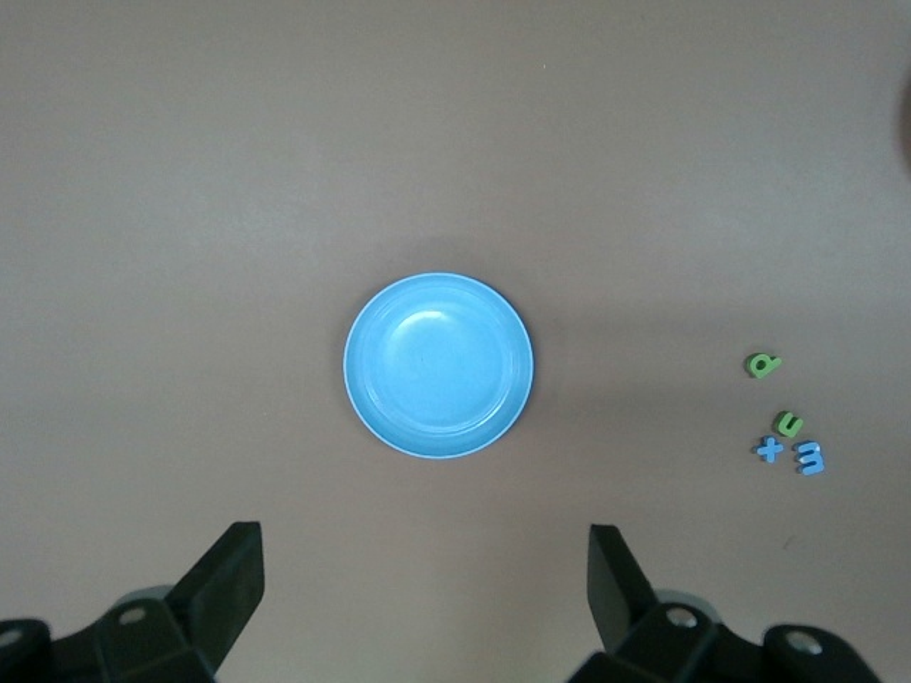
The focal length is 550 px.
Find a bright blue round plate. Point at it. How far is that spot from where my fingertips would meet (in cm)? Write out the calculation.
Where the fingertips would meet: at (425, 556), depth ≈ 16.4 cm
Bright blue round plate: at (437, 349), depth ≈ 60.1 cm
Ahead = object depth - fingertip depth = 60.1 - 16.4 = 43.7 cm
Right of the fingertips ≈ -1.4 cm
Down from the fingertips ≈ -6.0 cm
Distance = √(ahead² + right² + down²) = √(43.7² + (-1.4)² + (-6.0)²) = 44.1 cm
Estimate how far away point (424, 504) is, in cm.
63.0
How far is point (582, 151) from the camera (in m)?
0.58
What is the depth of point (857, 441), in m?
0.62
